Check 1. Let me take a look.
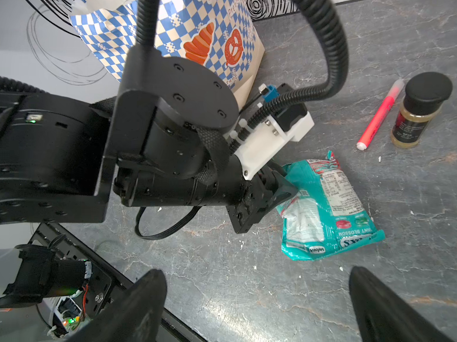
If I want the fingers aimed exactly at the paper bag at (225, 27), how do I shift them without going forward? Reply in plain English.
Approximately 0.043 metres left and 0.127 metres up.
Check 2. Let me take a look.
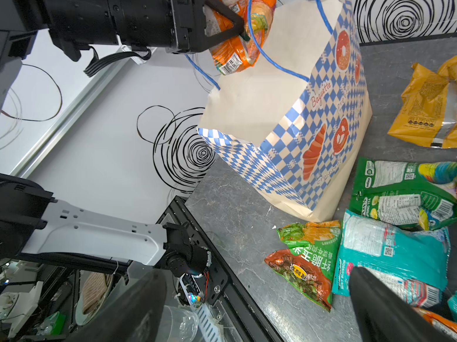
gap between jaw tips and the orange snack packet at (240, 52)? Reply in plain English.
It measures 0.276 metres.
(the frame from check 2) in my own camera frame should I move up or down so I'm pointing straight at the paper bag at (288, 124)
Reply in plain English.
The gripper should go up.
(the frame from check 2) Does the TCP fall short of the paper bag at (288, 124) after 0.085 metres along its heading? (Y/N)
Y
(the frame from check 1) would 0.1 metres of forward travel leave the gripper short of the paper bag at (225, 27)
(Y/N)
Y
